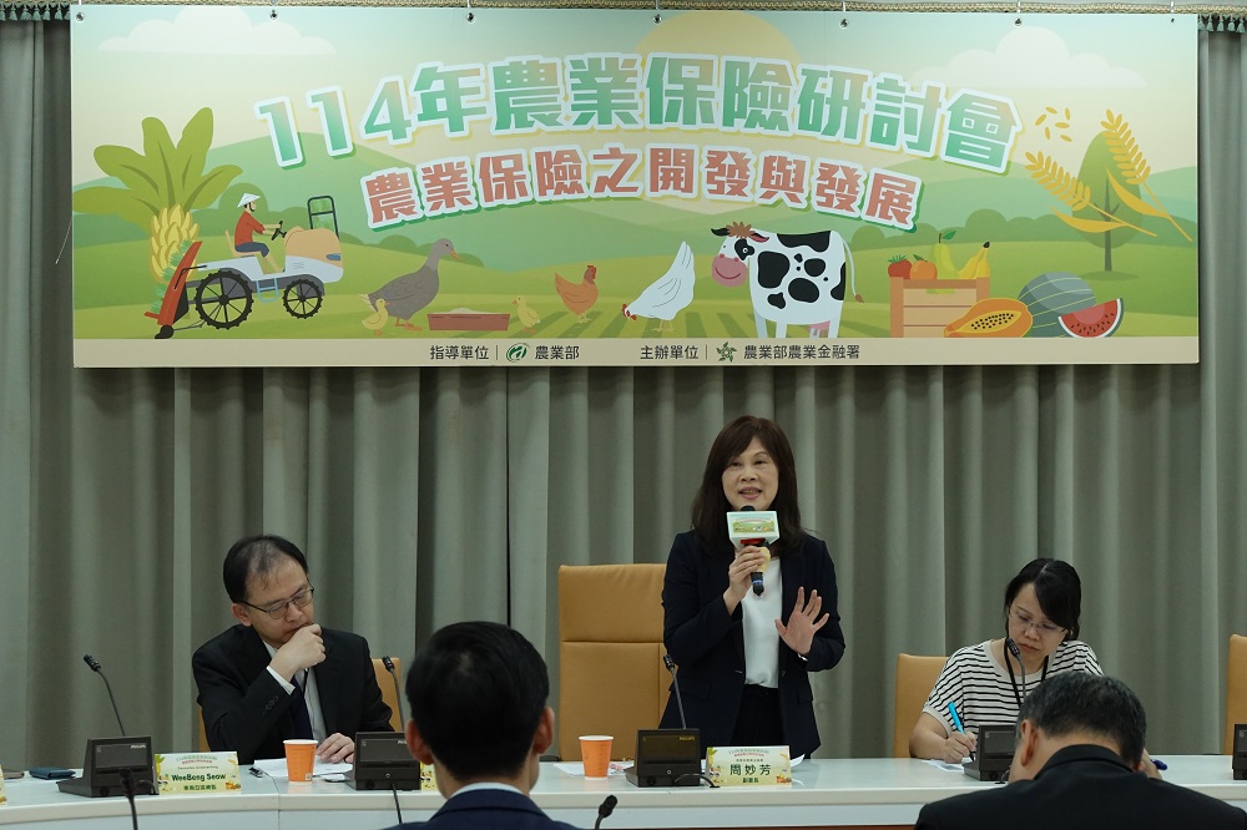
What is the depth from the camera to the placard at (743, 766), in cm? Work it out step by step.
Opposite edges: (705, 767), (791, 765)
Actual size parallel to the image plane ≈ 20.4 cm
Apparent size = √((791 − 705)² + (767 − 765)²) = 86 px
Focal length ≈ 4400 px
Distance from the camera = focal length × actual size ÷ apparent size = 4400 × 20.4 ÷ 86 = 1043.7 cm
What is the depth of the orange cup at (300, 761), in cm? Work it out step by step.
Opposite edges: (300, 739), (300, 782)
Actual size parallel to the image plane ≈ 10.3 cm
Apparent size = 782 − 739 = 43 px
Distance from the camera = focal length × actual size ÷ apparent size = 4400 × 10.3 ÷ 43 = 1054.0 cm
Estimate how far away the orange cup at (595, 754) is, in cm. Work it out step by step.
Opposite edges: (595, 735), (595, 778)
Actual size parallel to the image plane ≈ 10.3 cm
Apparent size = 778 − 735 = 43 px
Distance from the camera = focal length × actual size ÷ apparent size = 4400 × 10.3 ÷ 43 = 1054.0 cm
